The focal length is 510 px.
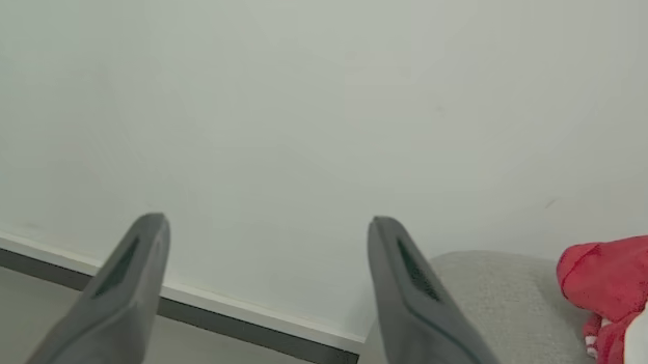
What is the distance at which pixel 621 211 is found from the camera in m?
0.62

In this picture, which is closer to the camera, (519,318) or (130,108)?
(519,318)

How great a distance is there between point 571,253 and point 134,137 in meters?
0.55

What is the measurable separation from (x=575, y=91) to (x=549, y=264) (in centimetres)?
20.6

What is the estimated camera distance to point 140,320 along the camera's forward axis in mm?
84

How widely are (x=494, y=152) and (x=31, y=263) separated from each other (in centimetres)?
73.8

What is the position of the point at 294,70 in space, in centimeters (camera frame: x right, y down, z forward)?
(-3.8, -13.7, 61.8)

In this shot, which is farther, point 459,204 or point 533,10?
point 459,204

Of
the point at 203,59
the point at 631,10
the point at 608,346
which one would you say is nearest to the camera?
the point at 608,346

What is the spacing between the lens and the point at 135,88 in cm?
65.7

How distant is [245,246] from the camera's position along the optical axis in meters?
0.73

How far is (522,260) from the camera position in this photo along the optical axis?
0.51 metres

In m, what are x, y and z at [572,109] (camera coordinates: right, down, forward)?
(0.275, -0.081, 0.589)

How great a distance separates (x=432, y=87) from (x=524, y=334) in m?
0.31

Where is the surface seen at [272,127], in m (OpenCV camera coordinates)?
(-0.069, -0.071, 0.650)

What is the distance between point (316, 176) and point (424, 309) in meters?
0.59

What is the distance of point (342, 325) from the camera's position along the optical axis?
75.7cm

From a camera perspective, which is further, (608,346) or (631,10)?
(631,10)

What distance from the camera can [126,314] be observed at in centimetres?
7.9

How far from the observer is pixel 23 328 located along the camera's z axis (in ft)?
2.33

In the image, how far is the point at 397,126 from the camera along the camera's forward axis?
0.63m

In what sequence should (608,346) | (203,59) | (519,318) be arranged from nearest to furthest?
(608,346)
(519,318)
(203,59)

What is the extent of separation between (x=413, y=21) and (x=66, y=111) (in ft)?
1.58
